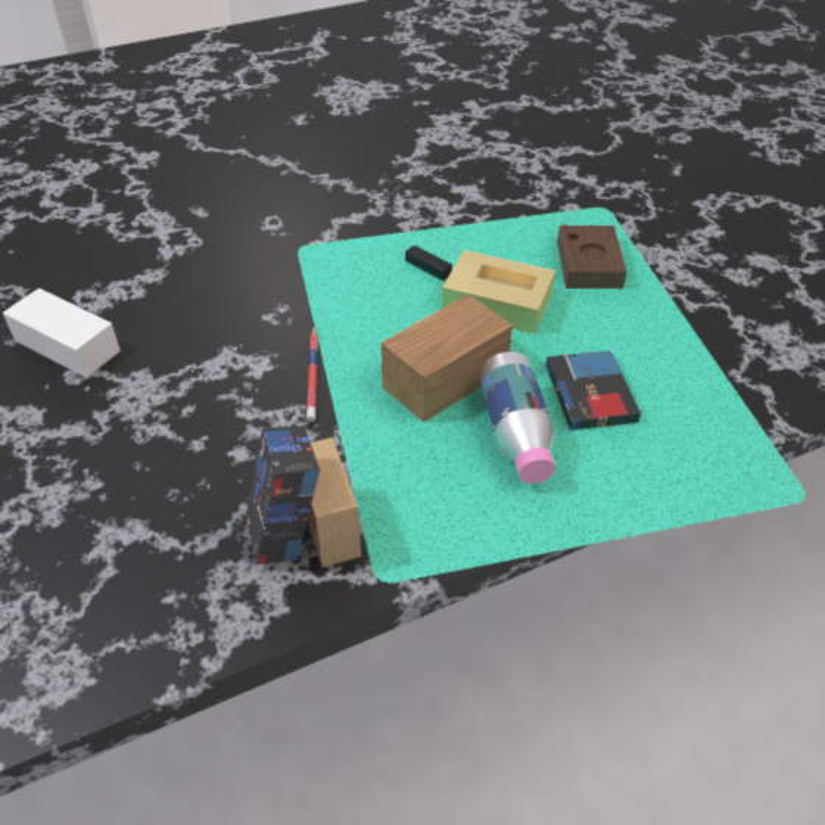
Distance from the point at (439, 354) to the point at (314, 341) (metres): 0.145
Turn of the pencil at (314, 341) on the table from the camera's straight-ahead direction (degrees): 3
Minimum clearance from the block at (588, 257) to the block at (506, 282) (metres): 0.019
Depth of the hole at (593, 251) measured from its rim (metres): 0.006
